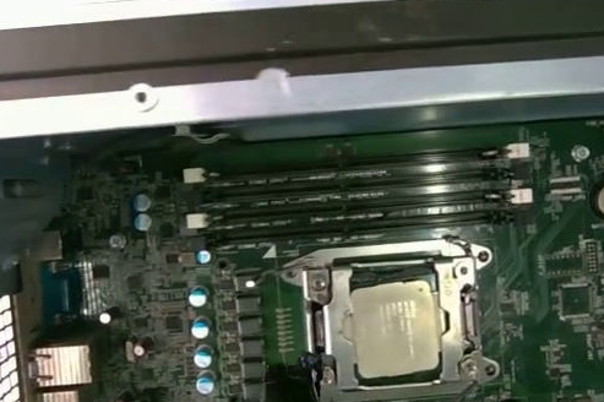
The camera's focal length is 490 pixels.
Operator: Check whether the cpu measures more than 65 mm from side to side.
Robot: no
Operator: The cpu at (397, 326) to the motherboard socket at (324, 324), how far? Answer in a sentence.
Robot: The estimated distance from the motherboard socket to the cpu is 35 mm.
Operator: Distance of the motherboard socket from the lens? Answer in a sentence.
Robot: The z-distance from the camera to the motherboard socket is 231 mm.
